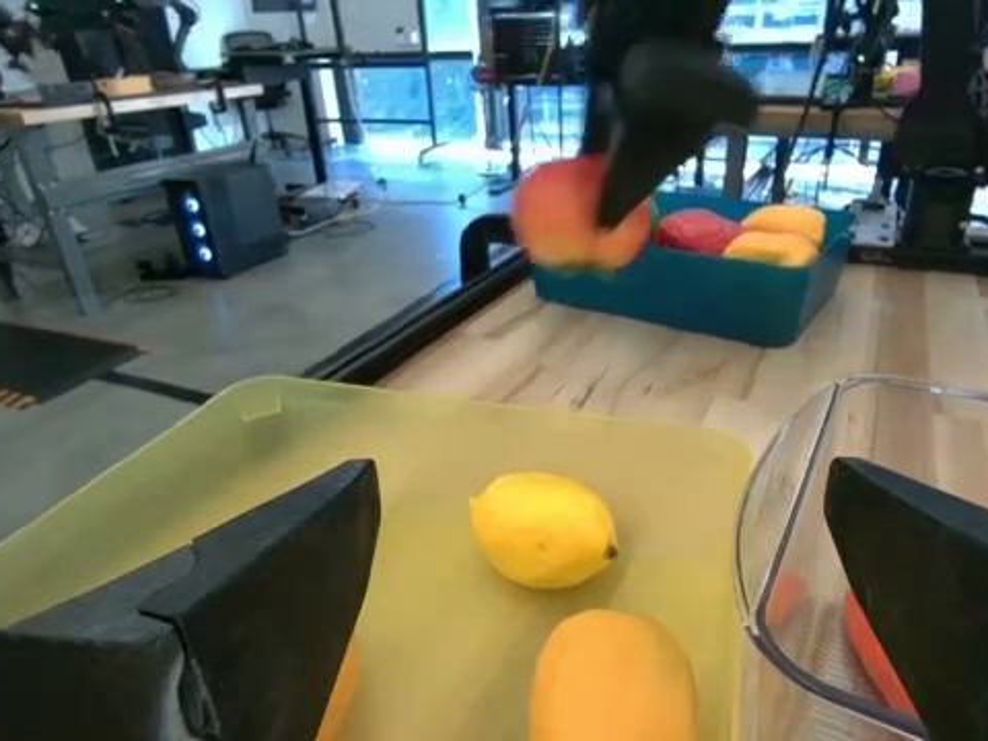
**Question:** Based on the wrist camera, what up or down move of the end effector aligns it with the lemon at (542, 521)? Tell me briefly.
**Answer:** It's 3.7 inches down.

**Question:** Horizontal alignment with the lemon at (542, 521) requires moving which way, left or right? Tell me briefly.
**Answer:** Easy: left.

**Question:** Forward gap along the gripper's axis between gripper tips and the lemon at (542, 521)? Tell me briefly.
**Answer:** I'd say 5.5 inches.

